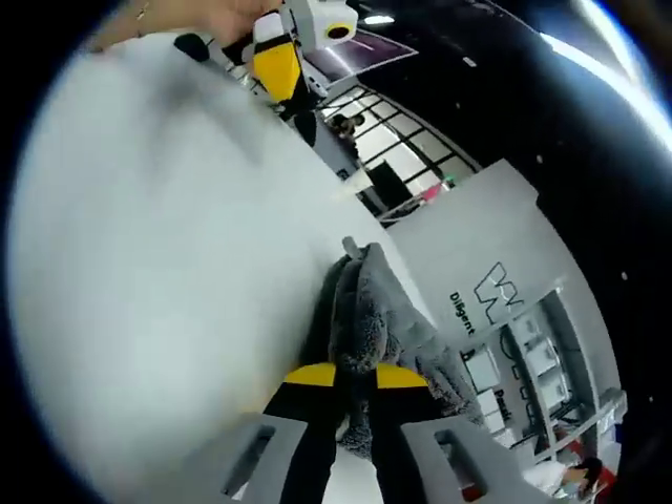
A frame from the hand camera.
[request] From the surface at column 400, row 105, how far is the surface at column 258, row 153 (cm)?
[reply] Straight line: 538 centimeters.
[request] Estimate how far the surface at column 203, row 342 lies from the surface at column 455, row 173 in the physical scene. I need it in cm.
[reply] ~411 centimeters
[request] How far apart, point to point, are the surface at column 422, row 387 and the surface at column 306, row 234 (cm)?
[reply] It comes to 22 centimeters.
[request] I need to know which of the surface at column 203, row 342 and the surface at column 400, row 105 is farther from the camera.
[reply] It's the surface at column 400, row 105.
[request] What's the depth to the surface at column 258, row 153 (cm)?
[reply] About 26 centimeters.
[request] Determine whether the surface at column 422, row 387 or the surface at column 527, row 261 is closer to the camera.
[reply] the surface at column 422, row 387
